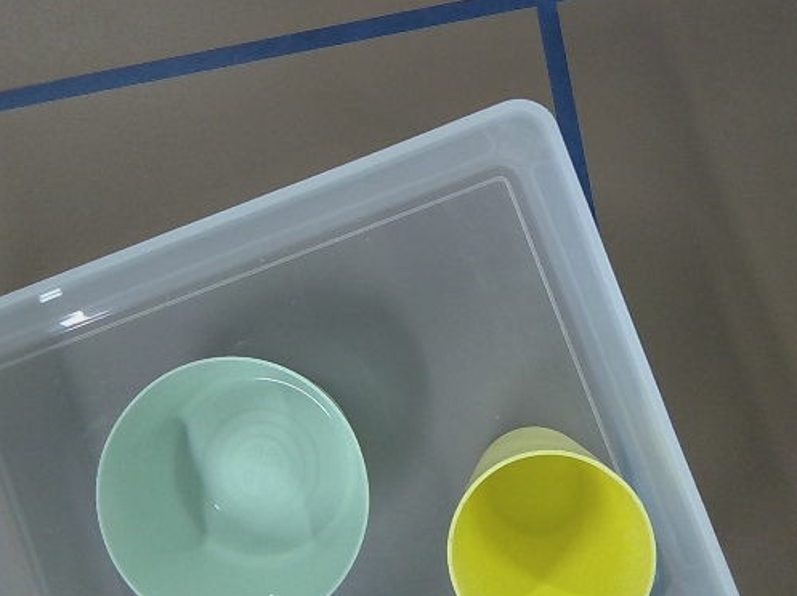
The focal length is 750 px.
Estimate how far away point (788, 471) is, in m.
0.35
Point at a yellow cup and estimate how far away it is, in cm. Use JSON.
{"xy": [550, 539], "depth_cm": 34.1}
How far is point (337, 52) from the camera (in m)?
0.37
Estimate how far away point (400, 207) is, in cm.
36.6
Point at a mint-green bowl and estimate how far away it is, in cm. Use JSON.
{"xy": [234, 481], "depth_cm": 36.2}
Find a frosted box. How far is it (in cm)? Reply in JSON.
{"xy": [404, 261], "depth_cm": 36.6}
